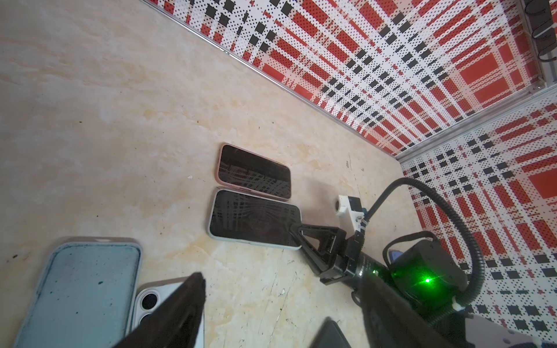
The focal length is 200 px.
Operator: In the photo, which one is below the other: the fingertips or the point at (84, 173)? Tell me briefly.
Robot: In the photo, the fingertips are below the point at (84, 173).
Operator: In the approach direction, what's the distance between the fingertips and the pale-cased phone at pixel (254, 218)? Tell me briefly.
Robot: Something like 19.7 cm.
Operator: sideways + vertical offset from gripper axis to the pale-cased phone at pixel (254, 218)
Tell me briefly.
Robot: Move the gripper 4.3 cm left and 12.1 cm down.
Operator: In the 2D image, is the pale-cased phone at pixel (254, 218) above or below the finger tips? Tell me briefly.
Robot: The pale-cased phone at pixel (254, 218) appears above the finger tips in the 2D image.
